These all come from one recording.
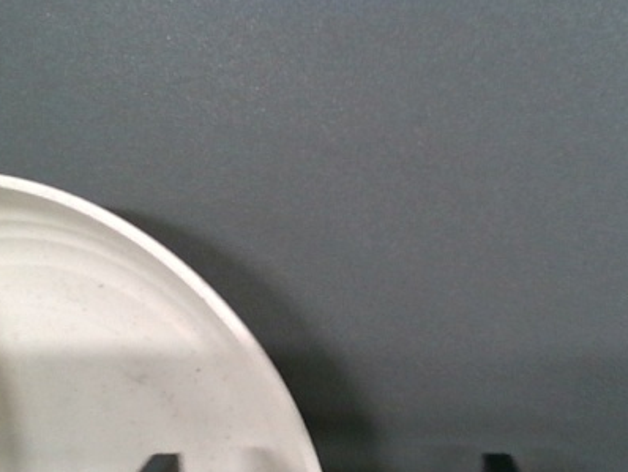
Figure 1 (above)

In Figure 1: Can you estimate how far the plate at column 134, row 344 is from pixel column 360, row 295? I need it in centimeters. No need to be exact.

roughly 7 centimetres

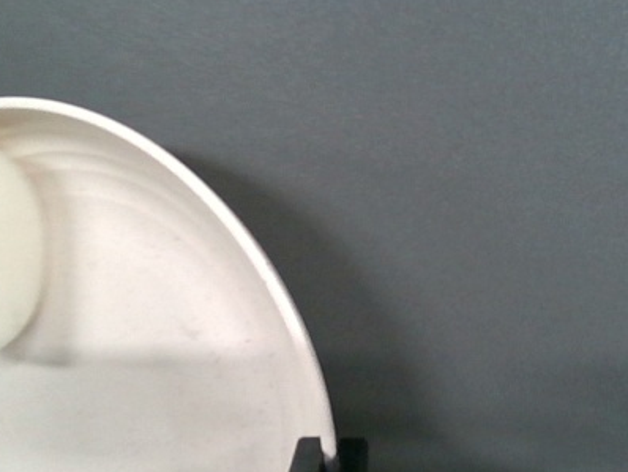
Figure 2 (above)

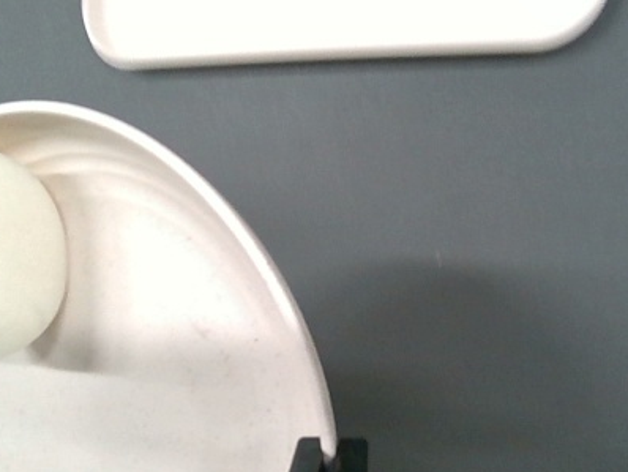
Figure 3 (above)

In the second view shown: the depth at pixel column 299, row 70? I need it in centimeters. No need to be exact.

roughly 19 centimetres

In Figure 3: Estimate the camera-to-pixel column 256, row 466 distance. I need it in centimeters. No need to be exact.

roughly 19 centimetres

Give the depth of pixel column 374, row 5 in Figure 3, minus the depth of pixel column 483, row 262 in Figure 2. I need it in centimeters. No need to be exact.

15 centimetres

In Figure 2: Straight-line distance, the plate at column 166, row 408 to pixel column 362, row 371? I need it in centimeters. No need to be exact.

roughly 7 centimetres

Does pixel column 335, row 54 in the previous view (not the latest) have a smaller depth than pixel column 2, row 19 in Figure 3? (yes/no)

yes

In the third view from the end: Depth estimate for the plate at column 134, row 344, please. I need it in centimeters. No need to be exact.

roughly 18 centimetres

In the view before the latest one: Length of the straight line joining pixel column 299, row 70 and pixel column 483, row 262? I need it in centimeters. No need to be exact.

roughly 8 centimetres

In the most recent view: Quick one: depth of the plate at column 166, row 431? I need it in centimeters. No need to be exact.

roughly 21 centimetres

